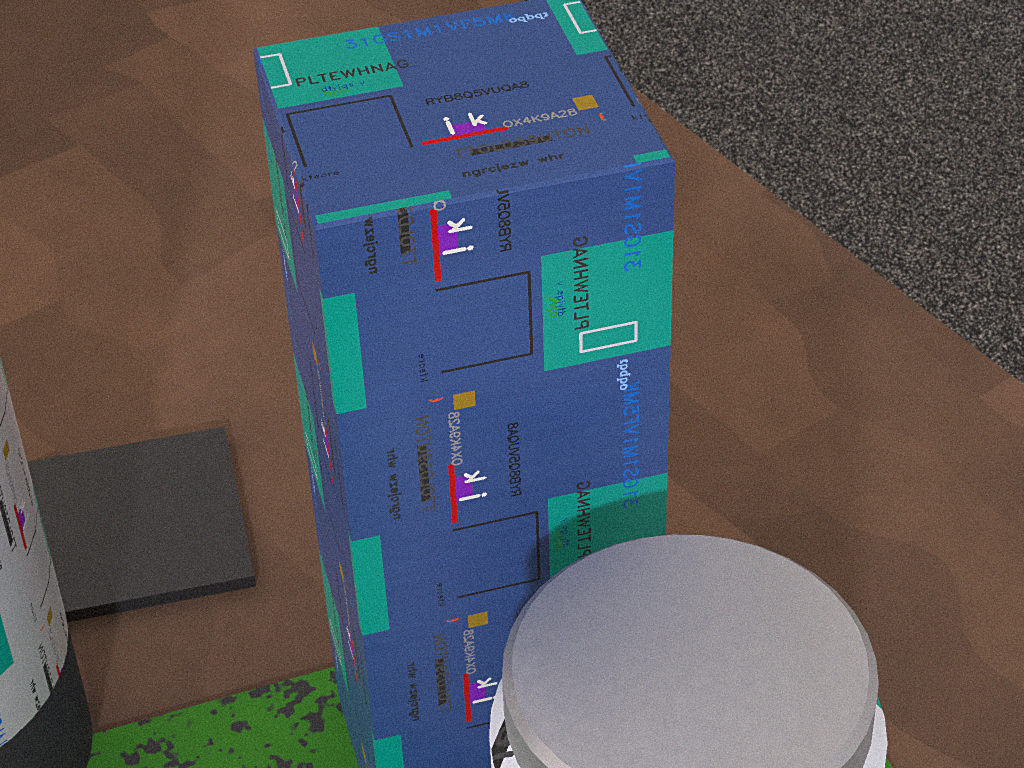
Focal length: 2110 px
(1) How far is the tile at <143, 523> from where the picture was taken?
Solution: Estimated at 64 cm.
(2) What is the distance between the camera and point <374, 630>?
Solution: About 48 cm from the camera.
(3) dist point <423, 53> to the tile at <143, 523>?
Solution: Roughly 24 cm in a straight line.
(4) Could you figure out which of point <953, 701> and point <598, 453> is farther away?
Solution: The more distant is point <953, 701>.
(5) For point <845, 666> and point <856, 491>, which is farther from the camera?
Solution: I think point <856, 491>.
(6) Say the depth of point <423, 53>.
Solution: Roughly 44 cm.
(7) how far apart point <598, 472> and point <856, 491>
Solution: About 20 cm.
